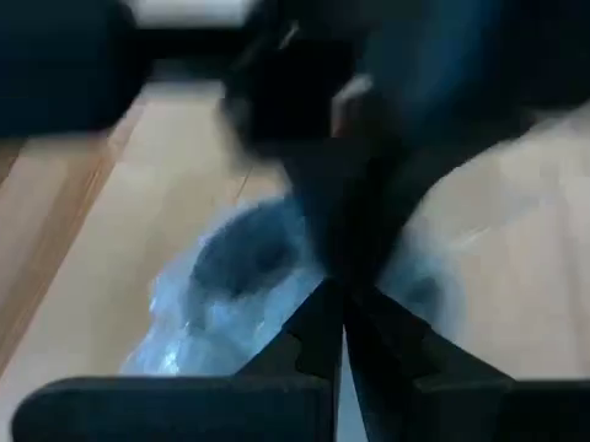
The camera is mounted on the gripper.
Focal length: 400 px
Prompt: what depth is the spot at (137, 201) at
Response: 0.278 m.

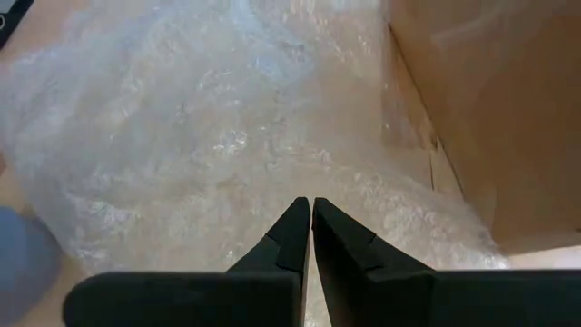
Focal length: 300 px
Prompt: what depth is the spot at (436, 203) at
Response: 0.204 m.

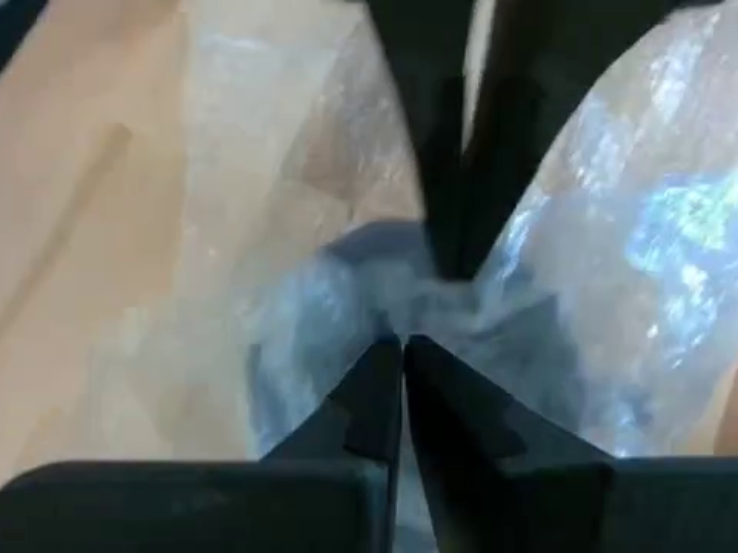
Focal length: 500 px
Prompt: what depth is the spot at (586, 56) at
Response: 0.078 m.

